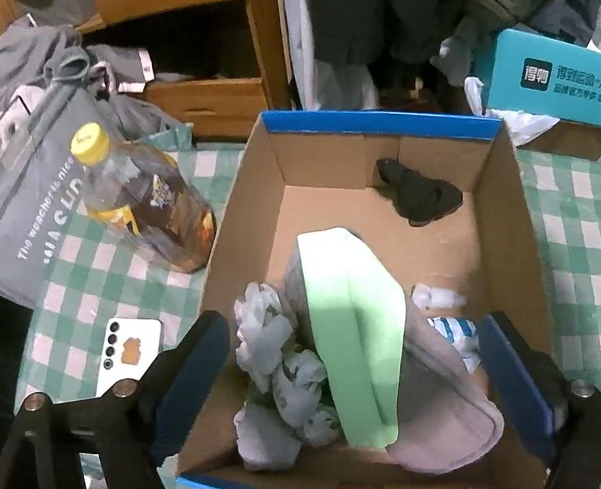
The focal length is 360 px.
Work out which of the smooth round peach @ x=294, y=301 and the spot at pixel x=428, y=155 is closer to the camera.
not in view
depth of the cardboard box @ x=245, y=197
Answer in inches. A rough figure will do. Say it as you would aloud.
twelve inches
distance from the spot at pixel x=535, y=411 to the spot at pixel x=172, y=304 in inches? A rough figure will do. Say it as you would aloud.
fourteen inches
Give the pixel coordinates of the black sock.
x=416, y=191
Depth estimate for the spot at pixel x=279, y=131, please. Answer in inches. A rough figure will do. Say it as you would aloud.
thirteen inches
